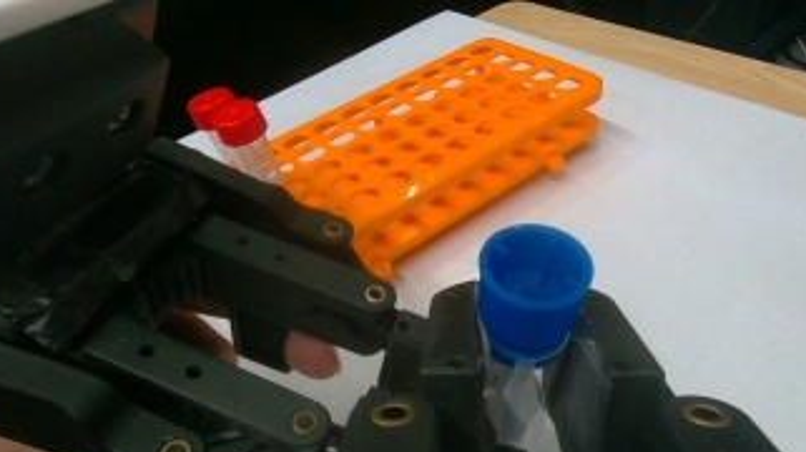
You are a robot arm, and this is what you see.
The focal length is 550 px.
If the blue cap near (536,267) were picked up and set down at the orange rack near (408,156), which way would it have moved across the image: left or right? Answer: left
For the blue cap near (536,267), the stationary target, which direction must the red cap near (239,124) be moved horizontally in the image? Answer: right
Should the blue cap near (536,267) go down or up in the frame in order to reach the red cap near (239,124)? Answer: up
